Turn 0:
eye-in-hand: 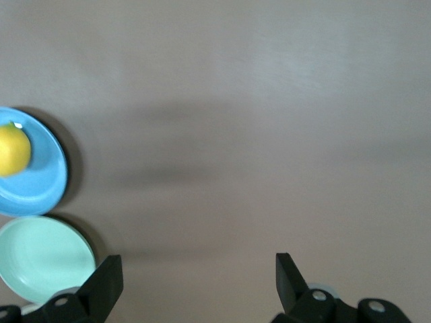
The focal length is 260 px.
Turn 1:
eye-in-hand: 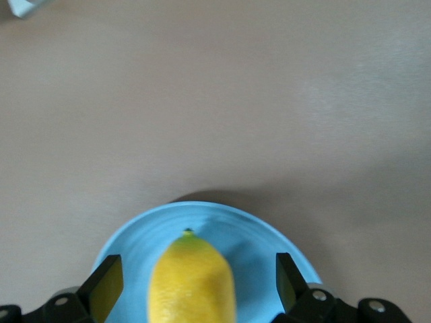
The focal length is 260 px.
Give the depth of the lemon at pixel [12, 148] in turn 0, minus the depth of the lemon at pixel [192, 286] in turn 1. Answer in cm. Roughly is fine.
24 centimetres.

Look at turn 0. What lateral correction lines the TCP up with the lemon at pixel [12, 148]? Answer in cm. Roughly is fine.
Left: 30 centimetres.

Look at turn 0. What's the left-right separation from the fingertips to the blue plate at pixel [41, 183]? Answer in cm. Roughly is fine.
Left: 30 centimetres.

